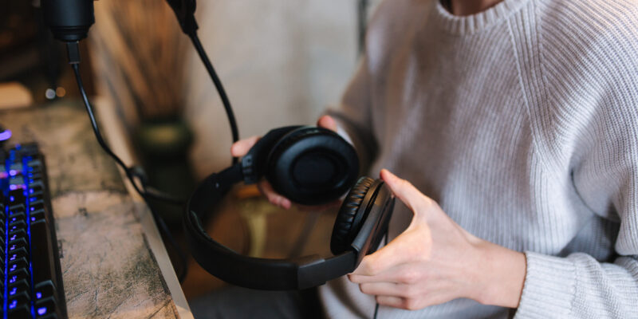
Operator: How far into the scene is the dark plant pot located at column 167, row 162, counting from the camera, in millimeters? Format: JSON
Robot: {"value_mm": 1488}
